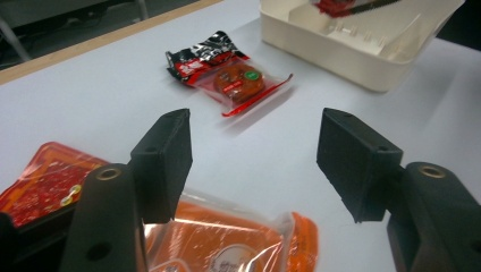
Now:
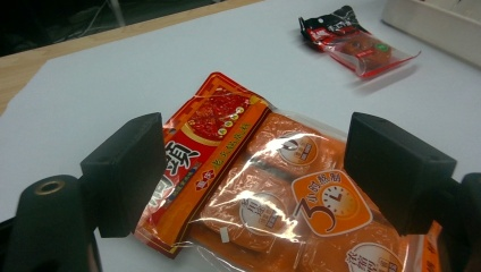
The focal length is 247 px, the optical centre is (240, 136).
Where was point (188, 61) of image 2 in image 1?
[28, 127]
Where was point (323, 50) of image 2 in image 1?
[194, 86]
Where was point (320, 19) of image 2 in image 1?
[193, 49]
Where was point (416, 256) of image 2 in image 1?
out of view
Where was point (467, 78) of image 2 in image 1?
[341, 94]
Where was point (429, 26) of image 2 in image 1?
[301, 44]
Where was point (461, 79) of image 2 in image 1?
[335, 96]
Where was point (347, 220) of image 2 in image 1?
out of view
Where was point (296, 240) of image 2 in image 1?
out of view
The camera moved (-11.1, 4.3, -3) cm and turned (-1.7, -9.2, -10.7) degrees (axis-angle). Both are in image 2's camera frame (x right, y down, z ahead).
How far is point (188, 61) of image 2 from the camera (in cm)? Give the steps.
Same point in image 1: (28, 127)
Lens distortion: small
Corrected for the turn = (28, 127) rotated by (1.7, 9.2, 10.7) degrees = (93, 89)
Shift in x = 93 − 188 = -95 px
Pixels from centre = 93 − 240 = -147 px
Depth = (focal length × move right − pixels from centre × move ahead) ÷ shift = (247 × (-11.1) − (-147) × (-3)) ÷ (-95) = (-2741.7 − 441) ÷ (-95) = -3182.7 ÷ (-95) = 33.5 cm
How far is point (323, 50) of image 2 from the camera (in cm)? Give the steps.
Same point in image 1: (194, 86)
Lens distortion: small
Corrected for the turn = (194, 86) rotated by (1.7, 9.2, 10.7) degrees = (244, 75)
Shift in x = 244 − 323 = -79 px
Pixels from centre = 244 − 240 = 4 px
Depth = (focal length × move right − pixels from centre × move ahead) ÷ shift = (247 × (-11.1) − 4 × (-3)) ÷ (-79) = (-2741.7 − (-12)) ÷ (-79) = -2729.7 ÷ (-79) = 34.6 cm
